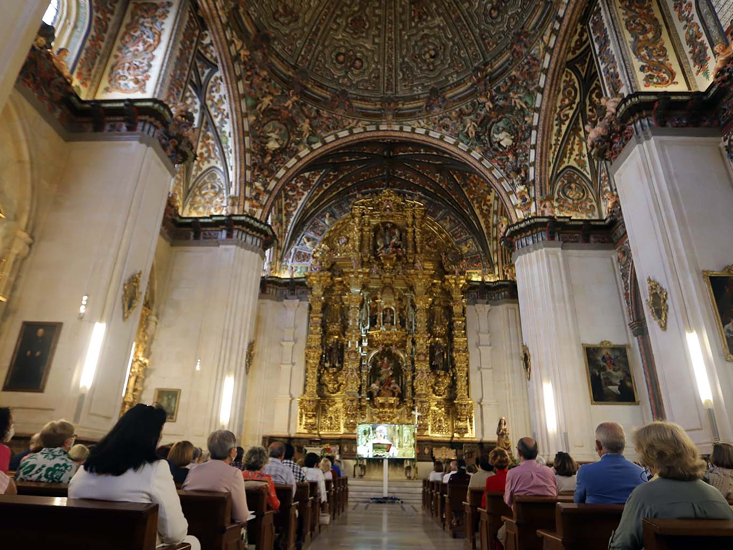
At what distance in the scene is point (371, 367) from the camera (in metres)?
18.6

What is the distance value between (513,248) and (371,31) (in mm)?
8441

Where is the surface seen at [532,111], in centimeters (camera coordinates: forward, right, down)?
(1400, 478, -471)

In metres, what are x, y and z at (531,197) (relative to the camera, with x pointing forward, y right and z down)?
(13.95, 4.77, -2.22)

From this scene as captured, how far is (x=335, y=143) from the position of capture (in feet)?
52.2

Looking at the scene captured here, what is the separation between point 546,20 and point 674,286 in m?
8.64

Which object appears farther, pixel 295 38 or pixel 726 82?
pixel 295 38

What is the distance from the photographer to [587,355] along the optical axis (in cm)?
1189

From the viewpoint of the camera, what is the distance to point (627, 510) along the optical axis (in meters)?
2.30

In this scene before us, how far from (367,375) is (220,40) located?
39.9 feet

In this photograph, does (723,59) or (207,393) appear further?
(207,393)

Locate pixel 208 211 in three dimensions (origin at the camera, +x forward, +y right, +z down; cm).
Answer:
(1372, -461, -184)

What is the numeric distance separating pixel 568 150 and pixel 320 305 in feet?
33.7

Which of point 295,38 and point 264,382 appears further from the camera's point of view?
point 264,382

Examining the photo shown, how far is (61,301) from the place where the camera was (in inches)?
295

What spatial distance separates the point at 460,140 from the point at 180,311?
33.5 feet

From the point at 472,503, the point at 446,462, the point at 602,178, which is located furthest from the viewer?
the point at 446,462

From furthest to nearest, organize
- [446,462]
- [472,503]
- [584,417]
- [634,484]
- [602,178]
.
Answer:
1. [446,462]
2. [602,178]
3. [584,417]
4. [472,503]
5. [634,484]

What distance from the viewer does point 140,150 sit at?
8610 mm

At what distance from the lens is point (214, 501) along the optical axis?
9.89 ft

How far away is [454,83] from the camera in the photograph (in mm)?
15694

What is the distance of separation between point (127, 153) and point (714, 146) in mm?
10314

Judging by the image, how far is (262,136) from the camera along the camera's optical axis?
48.2 ft
